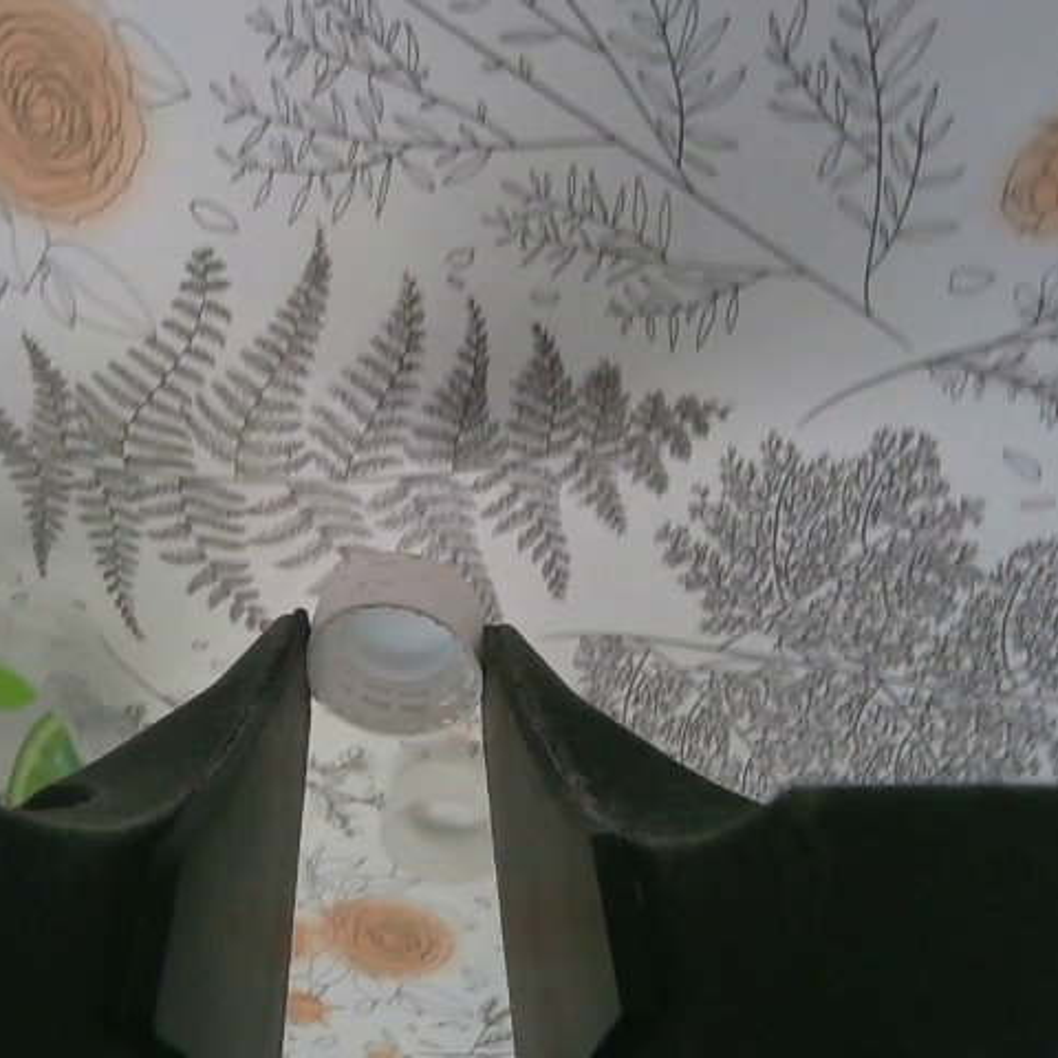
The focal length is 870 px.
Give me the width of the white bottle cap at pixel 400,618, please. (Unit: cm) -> 2.6 cm
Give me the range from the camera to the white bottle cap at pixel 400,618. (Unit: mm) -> 136 mm
